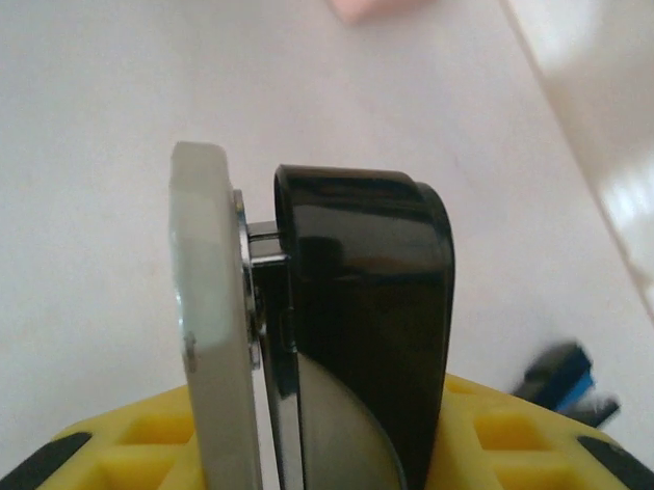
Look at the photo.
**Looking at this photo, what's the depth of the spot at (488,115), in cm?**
Measured from the camera, the spot at (488,115) is 42.1 cm away.

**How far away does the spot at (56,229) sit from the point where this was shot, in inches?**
The camera sees the spot at (56,229) at a depth of 7.4 in.

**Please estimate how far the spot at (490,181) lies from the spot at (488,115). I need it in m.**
Straight-line distance, the spot at (490,181) to the spot at (488,115): 0.080 m.

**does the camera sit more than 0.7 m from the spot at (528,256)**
no

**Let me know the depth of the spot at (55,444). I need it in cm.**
Seen from the camera, the spot at (55,444) lies at a depth of 6.0 cm.

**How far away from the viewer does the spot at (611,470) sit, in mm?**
The camera is separated from the spot at (611,470) by 56 mm.

